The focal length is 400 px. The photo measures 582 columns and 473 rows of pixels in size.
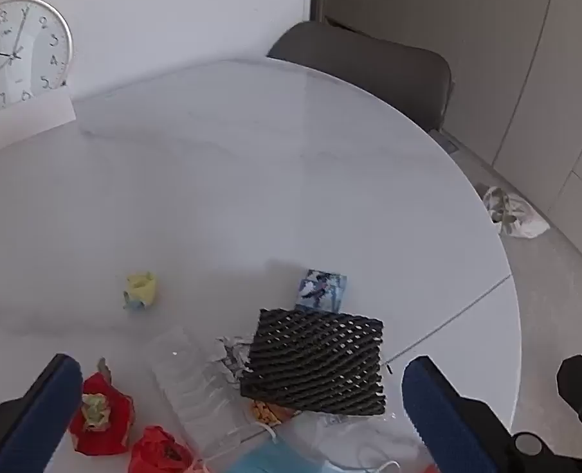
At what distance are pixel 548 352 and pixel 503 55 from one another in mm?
1336

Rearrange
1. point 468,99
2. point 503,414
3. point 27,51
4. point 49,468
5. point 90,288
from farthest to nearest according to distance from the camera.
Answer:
point 468,99, point 27,51, point 90,288, point 503,414, point 49,468

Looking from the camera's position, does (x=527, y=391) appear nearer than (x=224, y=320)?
No

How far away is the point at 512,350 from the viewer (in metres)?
0.434

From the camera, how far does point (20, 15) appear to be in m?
0.548

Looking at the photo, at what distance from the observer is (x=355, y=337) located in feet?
1.211

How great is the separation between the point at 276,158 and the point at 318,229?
167 millimetres

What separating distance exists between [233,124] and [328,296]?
0.414 metres

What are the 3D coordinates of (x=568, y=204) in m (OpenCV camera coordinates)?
(1.342, -0.172, 1.559)

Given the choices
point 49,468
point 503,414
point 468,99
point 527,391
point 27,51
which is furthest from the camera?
point 468,99

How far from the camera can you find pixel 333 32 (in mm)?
932

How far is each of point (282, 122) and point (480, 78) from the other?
1.557 meters

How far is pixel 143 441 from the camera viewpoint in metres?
0.299

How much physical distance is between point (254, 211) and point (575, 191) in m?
1.702

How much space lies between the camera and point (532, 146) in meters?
1.646

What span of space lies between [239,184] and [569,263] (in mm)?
1715

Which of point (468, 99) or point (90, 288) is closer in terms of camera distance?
point (90, 288)

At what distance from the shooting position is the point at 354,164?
648 mm

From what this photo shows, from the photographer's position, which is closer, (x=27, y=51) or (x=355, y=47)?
(x=27, y=51)

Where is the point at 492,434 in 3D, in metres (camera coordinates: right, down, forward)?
(0.048, 0.044, 0.074)

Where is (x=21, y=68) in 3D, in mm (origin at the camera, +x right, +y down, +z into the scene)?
(-520, -347, 602)

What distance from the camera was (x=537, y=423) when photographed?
1053mm

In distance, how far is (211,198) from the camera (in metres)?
0.570
